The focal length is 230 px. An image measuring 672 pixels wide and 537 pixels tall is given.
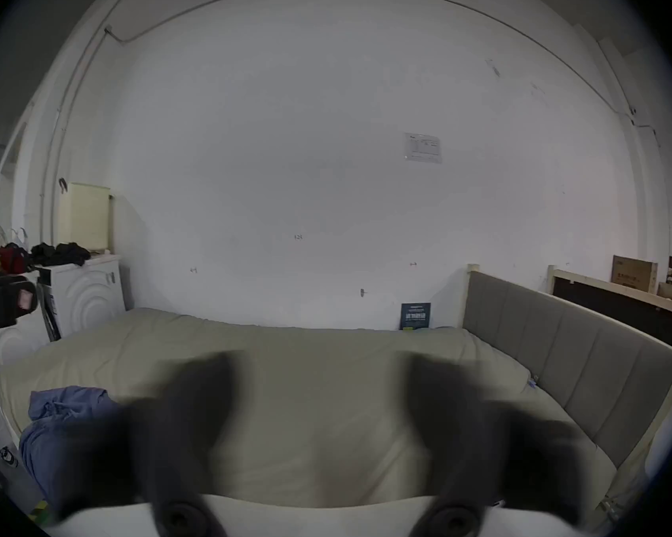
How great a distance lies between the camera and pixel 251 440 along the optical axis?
1.371 feet

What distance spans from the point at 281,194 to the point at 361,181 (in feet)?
1.414

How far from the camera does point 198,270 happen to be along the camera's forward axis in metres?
1.180

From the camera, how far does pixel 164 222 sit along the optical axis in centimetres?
113.0

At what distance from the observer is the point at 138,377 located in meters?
0.516

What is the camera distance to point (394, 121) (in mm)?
1063

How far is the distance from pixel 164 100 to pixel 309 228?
1.480 meters

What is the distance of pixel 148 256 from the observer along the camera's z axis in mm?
1165

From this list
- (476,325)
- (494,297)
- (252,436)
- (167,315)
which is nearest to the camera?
(252,436)

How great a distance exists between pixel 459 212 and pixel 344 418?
1164 millimetres

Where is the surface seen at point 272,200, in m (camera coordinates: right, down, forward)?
(-0.337, -0.359, 1.125)

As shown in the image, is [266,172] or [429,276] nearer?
[266,172]

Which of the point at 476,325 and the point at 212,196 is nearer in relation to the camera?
the point at 476,325

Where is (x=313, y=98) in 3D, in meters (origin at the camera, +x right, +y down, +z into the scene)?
(-0.115, -0.964, 1.034)

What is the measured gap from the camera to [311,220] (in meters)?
1.146

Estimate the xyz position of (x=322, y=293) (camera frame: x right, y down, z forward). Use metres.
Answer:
(-0.074, 0.137, 1.205)

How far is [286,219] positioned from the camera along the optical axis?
1143mm

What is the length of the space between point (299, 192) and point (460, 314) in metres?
1.159

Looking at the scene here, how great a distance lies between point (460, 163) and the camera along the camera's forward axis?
109.5cm

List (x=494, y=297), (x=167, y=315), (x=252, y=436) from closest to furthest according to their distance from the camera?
(x=252, y=436) < (x=494, y=297) < (x=167, y=315)

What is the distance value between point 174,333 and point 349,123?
1.434 meters

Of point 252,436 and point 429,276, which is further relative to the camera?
point 429,276

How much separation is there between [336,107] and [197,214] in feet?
3.323
